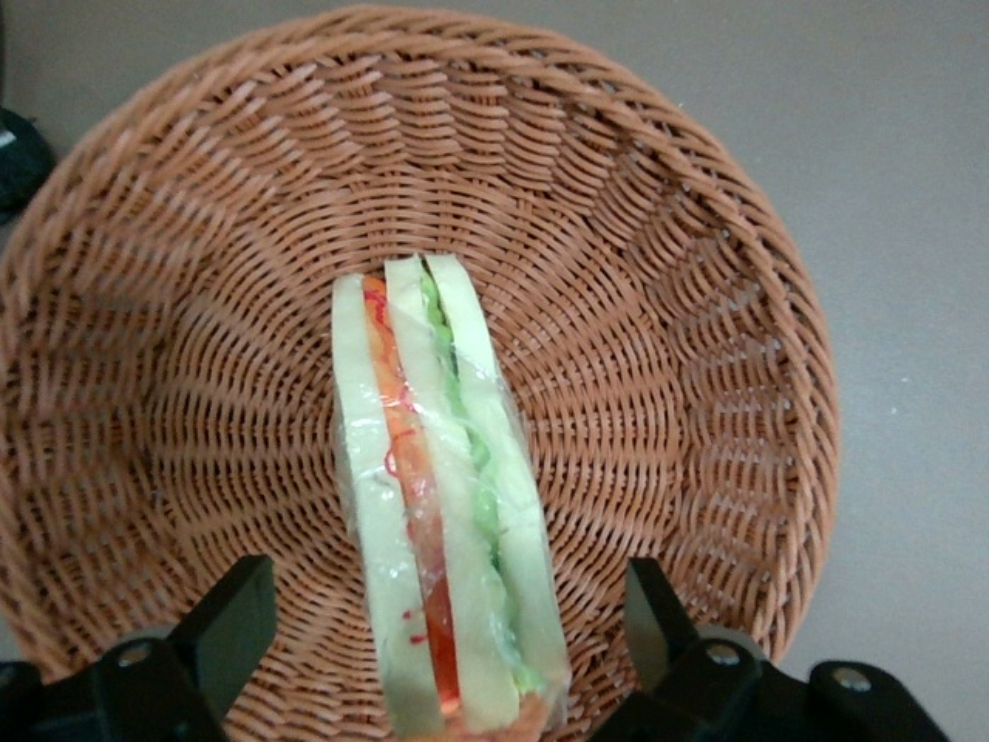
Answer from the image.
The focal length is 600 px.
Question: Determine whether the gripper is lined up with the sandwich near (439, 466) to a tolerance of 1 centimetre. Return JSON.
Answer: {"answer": false}

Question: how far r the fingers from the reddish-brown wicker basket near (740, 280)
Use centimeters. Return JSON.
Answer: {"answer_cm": 13.2}

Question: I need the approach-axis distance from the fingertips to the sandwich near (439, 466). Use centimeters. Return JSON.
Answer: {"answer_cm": 0.6}

